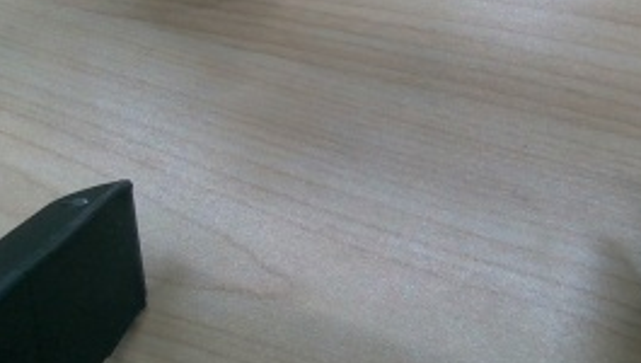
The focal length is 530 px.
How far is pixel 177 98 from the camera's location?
11.7cm

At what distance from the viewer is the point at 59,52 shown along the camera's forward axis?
0.125 m

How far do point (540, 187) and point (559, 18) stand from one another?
0.151ft

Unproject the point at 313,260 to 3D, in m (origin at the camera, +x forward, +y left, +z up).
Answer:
(0.100, 0.001, -0.015)

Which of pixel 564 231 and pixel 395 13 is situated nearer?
pixel 564 231

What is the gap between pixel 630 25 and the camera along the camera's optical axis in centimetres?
11.9

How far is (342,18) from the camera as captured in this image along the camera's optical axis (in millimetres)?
125

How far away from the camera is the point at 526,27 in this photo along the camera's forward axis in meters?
0.121

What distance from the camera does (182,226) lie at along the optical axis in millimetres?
104

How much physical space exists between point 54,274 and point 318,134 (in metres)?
0.061

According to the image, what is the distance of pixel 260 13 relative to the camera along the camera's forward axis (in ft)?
0.415

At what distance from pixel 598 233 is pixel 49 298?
0.302 ft

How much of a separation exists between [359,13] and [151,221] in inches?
2.64

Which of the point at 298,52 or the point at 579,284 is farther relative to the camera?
the point at 298,52

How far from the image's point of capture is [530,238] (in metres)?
0.099

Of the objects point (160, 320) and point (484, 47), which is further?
point (484, 47)

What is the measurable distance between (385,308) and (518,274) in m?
0.026

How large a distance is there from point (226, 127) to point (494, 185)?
0.057 metres

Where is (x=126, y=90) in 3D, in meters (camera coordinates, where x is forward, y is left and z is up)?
(0.119, 0.043, 0.020)

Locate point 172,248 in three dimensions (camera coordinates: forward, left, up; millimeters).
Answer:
(103, 28, -13)

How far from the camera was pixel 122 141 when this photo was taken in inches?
4.46
